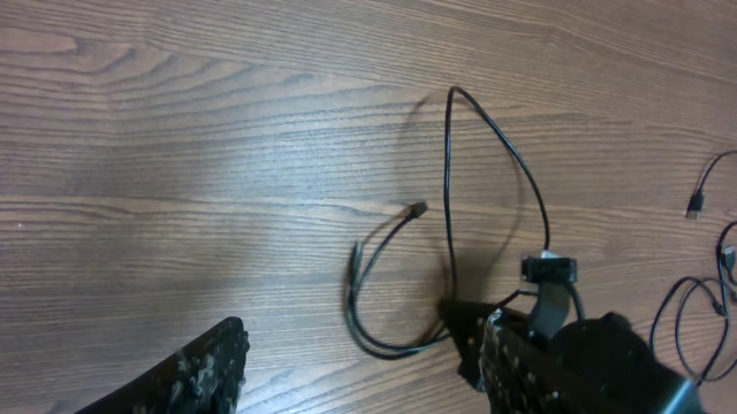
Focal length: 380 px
1. distance camera the point at 241,268
I need it in cm. Reply in plain English.
The range from the camera to the point at 241,268 is 33.8 centimeters.
2. What's the range from the camera to the point at 165,289 in cm? Reply in plain English.
From the viewpoint of this photo, the point at 165,289 is 31.6 centimeters away.
3. Estimate the camera's range to the point at 306,331. I need it in cm. Reply in plain English.
The point at 306,331 is at a depth of 36.2 centimeters.
4. When you look at this picture and think about how far things are from the camera, which would you say is nearer, the point at 95,202 or the point at 586,360? Reply in plain English.
Comparing the point at 95,202 and the point at 586,360, the smaller distance from the camera belongs to the point at 586,360.
5. Under 20 centimeters from the camera, the point at 510,265? Reply YES or NO.
NO.
